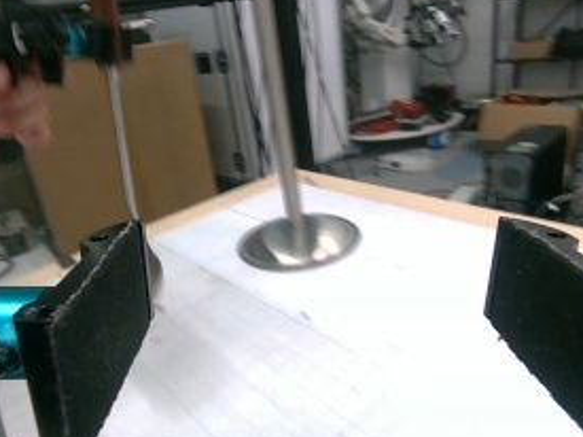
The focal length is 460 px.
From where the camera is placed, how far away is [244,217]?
0.661m

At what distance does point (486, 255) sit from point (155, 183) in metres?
1.783

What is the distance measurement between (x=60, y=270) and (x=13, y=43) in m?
0.387

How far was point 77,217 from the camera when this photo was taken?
6.099 ft

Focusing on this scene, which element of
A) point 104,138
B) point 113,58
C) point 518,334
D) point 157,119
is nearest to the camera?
point 518,334

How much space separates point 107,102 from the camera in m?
1.852

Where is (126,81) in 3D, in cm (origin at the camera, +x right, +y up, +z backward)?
(-68.8, 56.8, -189.3)

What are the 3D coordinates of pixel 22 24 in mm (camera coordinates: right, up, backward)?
(-164, 119, -275)

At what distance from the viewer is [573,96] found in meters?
2.658

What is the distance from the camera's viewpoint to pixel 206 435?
309 mm

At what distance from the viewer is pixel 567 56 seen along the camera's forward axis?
9.623 ft

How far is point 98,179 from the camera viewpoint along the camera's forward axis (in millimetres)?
1880

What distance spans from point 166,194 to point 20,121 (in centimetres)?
182.4

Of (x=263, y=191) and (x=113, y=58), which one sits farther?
(x=263, y=191)

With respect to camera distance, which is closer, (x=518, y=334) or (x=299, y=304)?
(x=518, y=334)

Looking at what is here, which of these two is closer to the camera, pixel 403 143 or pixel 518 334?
pixel 518 334

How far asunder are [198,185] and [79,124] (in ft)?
2.007

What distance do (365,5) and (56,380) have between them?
3321 millimetres

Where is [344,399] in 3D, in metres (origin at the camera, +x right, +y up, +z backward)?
(0.037, -0.129, -0.325)

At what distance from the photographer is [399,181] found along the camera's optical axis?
2732mm

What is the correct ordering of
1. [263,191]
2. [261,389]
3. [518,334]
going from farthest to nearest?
1. [263,191]
2. [261,389]
3. [518,334]

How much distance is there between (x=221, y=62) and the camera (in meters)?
2.343

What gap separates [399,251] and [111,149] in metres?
1.665
